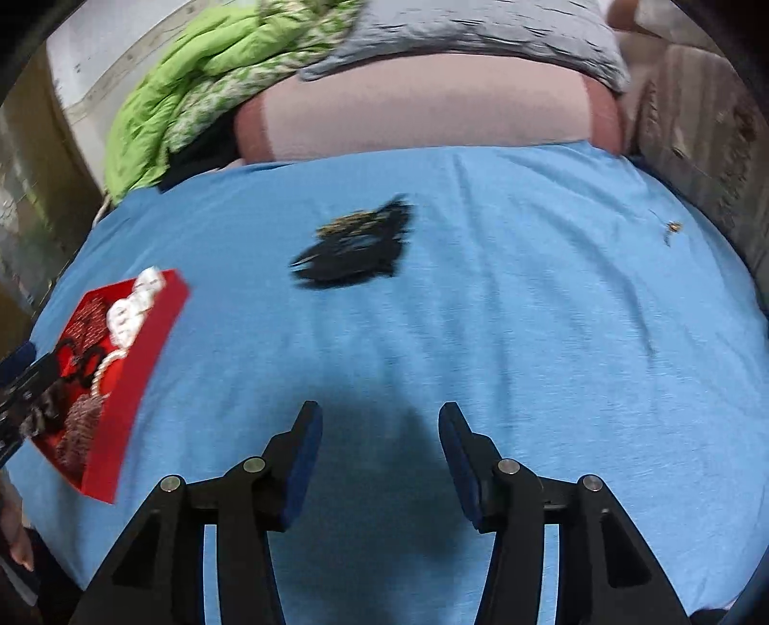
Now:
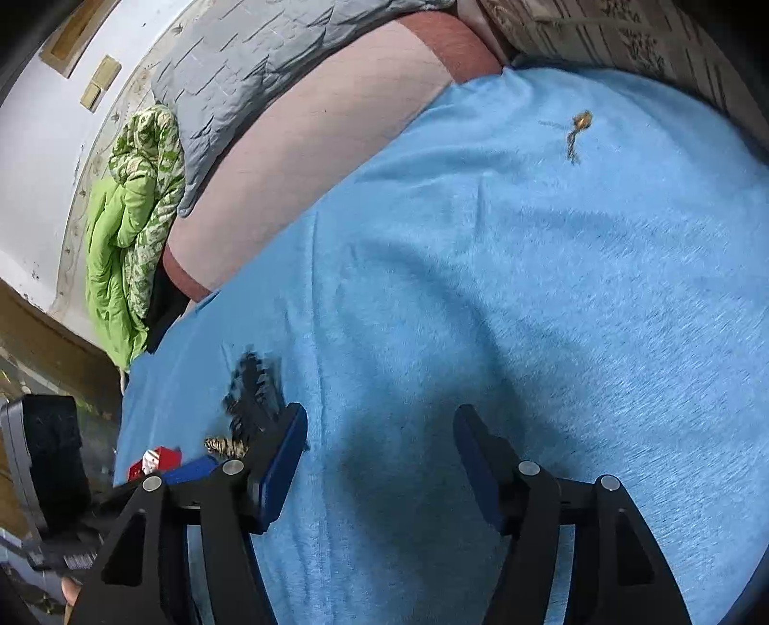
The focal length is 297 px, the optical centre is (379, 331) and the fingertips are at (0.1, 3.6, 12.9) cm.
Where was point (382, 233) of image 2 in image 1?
[546, 204]
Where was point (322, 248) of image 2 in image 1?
[477, 182]
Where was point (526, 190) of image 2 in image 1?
[643, 240]
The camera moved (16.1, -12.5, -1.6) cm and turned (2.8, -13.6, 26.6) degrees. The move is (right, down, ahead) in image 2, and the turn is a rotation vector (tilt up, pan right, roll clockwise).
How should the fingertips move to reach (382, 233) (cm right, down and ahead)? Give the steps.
In image 1: (546, 204)
Lens distortion: too large to triangulate
Depth ≈ 25.6 cm
Right of the camera ≈ 0.3 cm
Down from the camera ≈ -8.8 cm
Offset = (right, down, depth) - fingertips = (0.3, -8.8, 25.6) - (0.1, 3.6, 12.9) = (0.2, -12.4, 12.7) cm
If I closed now, would that point be between the fingertips? no
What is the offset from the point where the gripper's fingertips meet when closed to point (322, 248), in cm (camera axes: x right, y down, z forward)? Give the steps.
In image 1: (477, 182)
Lens distortion: noticeable, but triangulation still works here
Corrected for the turn = (477, 182) rotated by (-2.8, 13.6, -26.6) degrees = (474, 142)
Parallax in x = 474 - 322 = 152 px
Pixels from centre = 474 - 379 = 95 px
Depth = (focal length * move right - pixels from centre * move ahead) / parallax = (297 * 16.1 - 95 * (-1.6)) / 152 = (4781.7 - (-152)) / 152 = 4933.7 / 152 = 32.5 cm
Right of the camera ≈ -6.5 cm
Down from the camera ≈ -9.4 cm
Offset = (right, down, depth) - fingertips = (-6.5, -9.4, 32.5) - (0.1, 3.6, 12.9) = (-6.6, -13.0, 19.6) cm
If I closed now, would that point be between the fingertips? no
